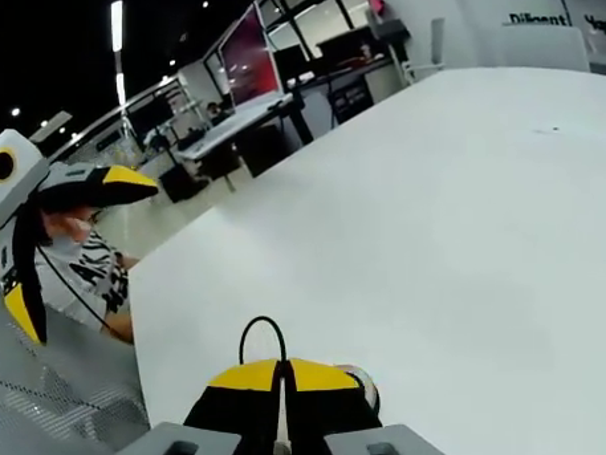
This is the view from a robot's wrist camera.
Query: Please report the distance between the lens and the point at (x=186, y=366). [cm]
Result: 21.2 centimeters
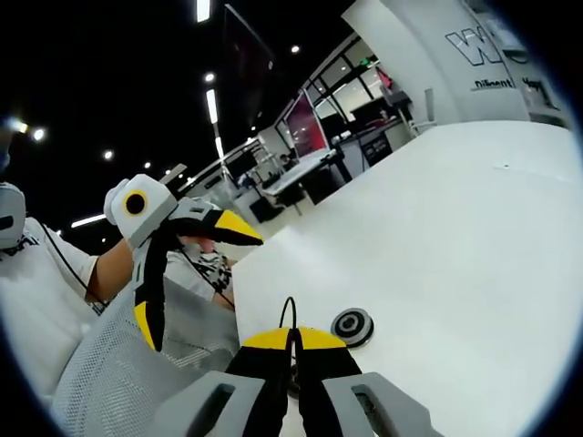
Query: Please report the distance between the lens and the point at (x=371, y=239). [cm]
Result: 29.7 centimeters
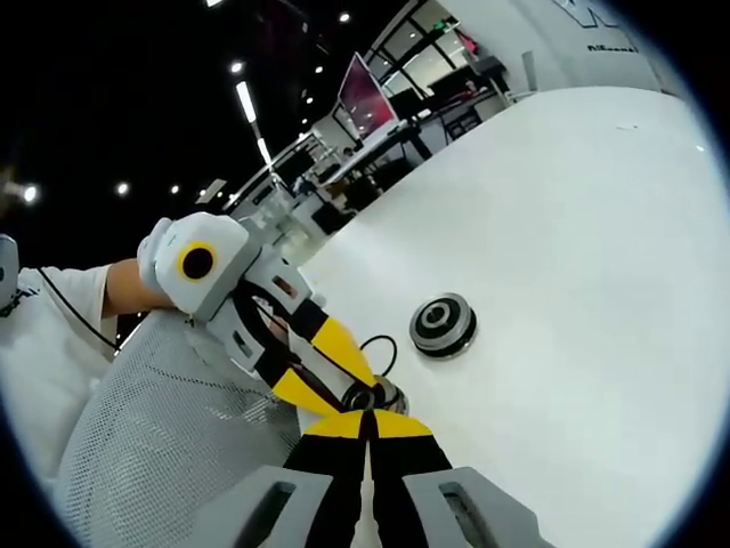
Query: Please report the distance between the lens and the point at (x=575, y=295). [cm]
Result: 10.9 centimeters
